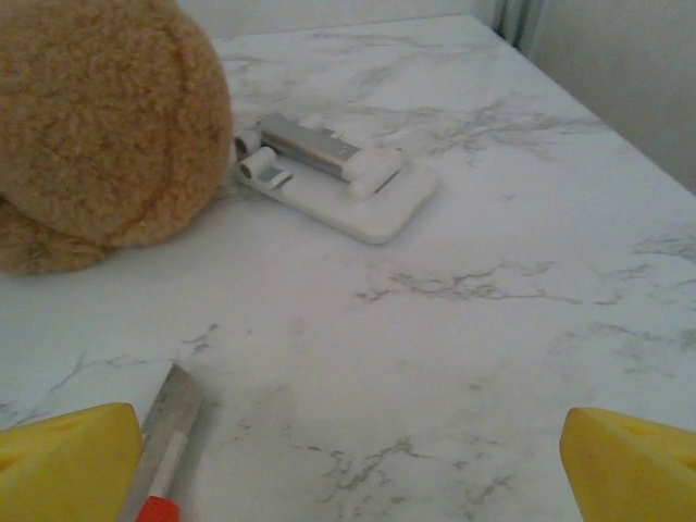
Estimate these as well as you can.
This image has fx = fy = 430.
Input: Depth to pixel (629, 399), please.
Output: Estimated at 0.160 m.
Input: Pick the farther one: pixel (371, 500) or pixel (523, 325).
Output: Looks like pixel (523, 325).
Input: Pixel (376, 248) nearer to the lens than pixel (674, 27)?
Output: yes
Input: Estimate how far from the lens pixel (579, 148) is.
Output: Somewhere near 0.275 m.
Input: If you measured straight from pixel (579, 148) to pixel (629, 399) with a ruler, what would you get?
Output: Best guess: 0.176 m.
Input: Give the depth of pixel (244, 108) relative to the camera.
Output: Somewhere near 0.316 m.
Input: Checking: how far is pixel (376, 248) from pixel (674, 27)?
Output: Approximately 0.273 m.
